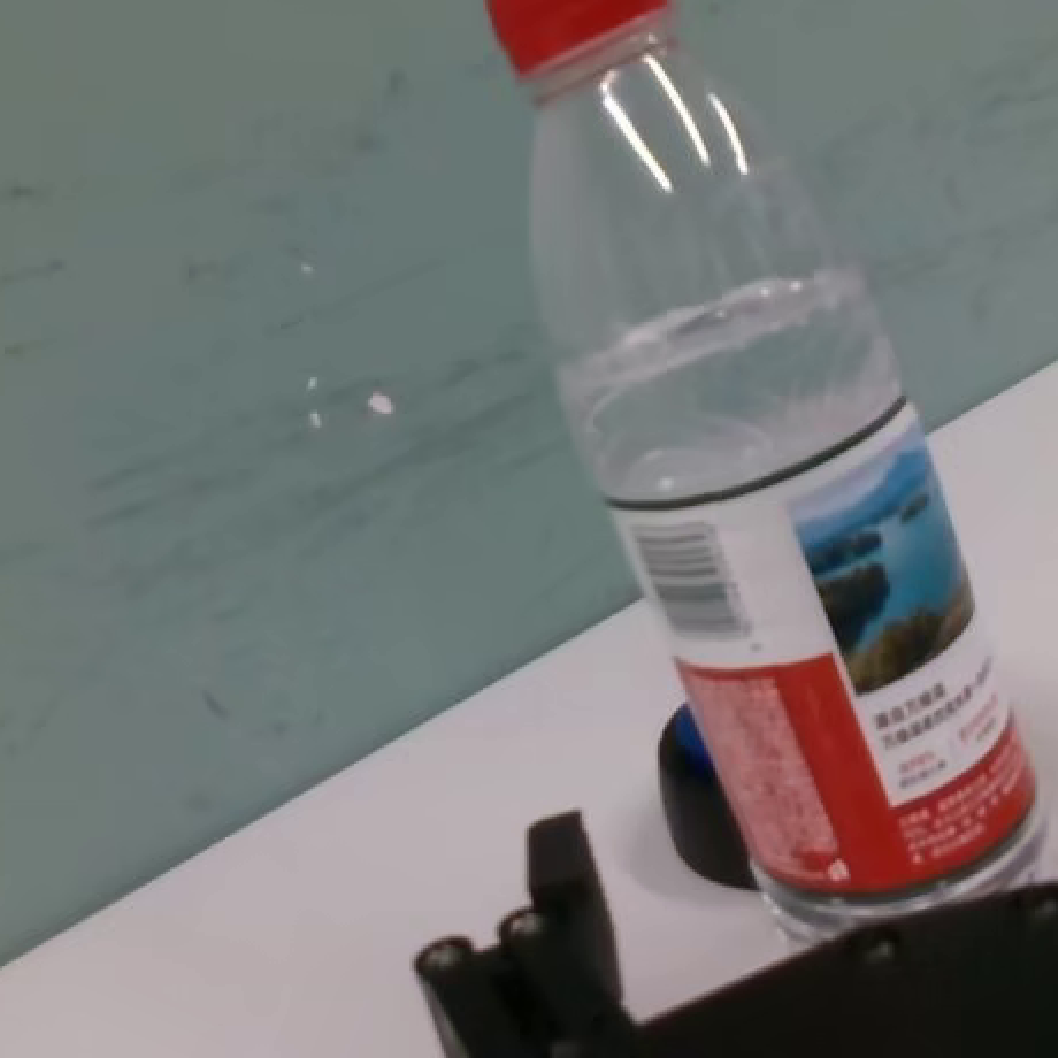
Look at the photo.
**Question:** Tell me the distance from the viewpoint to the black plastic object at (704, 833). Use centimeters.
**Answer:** 37.3

